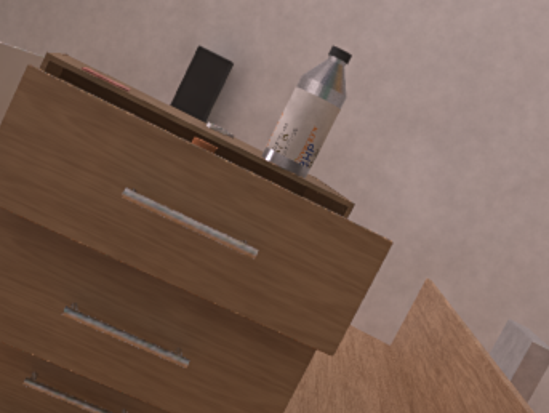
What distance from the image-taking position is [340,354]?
246.2cm

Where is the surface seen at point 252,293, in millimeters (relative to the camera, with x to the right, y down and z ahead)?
(-24, 94, 895)

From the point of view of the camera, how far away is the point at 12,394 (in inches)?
42.72

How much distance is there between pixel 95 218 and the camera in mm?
855

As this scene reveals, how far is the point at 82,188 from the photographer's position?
0.848 metres

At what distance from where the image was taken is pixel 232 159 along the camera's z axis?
4.416ft

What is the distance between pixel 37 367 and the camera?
3.557 feet

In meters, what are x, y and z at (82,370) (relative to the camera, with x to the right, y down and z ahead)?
(-0.219, 0.187, 0.940)

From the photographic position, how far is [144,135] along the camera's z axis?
33.42 inches

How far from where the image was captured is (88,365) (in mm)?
940

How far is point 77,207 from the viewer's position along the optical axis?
0.851m
